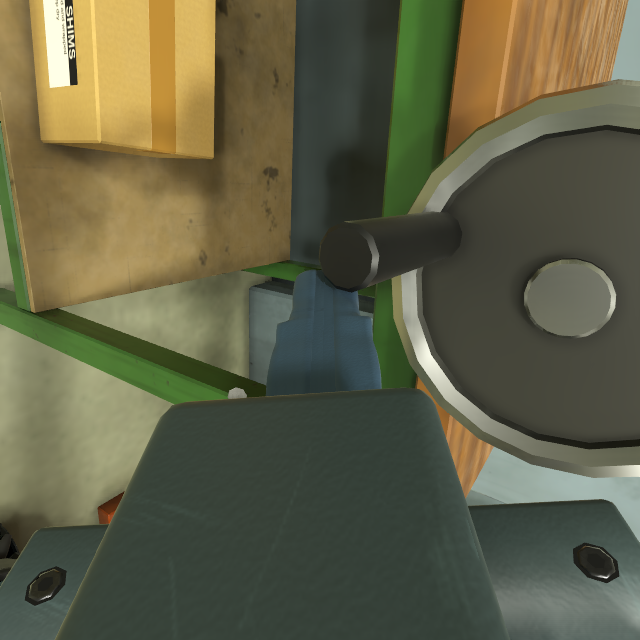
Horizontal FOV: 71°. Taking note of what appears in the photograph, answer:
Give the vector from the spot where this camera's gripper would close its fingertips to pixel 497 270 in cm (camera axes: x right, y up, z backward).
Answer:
(7.4, 1.0, -2.5)

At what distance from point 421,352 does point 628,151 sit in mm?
112

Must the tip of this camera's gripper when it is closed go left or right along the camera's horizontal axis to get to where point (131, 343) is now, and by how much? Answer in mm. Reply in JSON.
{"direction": "left", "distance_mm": 254}

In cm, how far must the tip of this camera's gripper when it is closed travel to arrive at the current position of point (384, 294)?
18.6

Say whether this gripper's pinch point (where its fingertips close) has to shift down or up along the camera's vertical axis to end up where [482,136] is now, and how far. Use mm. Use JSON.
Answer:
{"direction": "up", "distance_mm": 62}

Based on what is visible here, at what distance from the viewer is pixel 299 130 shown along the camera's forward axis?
1.297 m

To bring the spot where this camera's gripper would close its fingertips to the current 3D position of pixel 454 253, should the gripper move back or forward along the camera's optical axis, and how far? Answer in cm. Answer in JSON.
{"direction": "forward", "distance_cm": 3.3}

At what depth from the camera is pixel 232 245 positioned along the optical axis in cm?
102.6

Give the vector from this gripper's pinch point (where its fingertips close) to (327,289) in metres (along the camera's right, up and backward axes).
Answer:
(0.000, -0.001, 0.020)

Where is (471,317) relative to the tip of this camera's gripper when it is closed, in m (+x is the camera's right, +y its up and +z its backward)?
(0.066, -0.010, -0.036)

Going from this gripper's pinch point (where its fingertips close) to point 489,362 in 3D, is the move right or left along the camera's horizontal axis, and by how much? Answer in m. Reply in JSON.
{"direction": "right", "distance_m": 0.074}

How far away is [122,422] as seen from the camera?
3.666 ft

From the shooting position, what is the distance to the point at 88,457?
1.059 metres

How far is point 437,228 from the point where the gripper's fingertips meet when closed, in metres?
0.050

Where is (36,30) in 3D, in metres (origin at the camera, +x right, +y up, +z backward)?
(-0.384, 0.392, -0.610)

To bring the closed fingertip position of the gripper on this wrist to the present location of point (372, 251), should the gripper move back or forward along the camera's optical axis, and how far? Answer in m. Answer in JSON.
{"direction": "back", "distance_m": 0.035}

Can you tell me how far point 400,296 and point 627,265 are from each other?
9.0cm

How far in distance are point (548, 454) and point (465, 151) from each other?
0.436ft

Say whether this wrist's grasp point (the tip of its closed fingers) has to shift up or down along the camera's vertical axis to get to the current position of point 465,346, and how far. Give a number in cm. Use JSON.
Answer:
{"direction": "down", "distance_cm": 2.4}

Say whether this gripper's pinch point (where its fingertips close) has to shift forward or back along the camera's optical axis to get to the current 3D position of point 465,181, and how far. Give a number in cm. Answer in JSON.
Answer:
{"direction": "forward", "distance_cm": 2.0}
